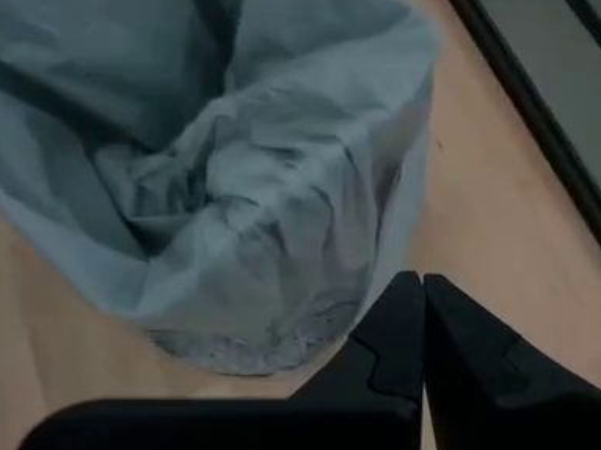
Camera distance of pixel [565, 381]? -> About 5.8 cm
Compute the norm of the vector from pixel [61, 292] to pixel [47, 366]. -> About 6.3 cm
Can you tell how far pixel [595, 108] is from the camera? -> About 162.2 cm
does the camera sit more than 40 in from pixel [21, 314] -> No
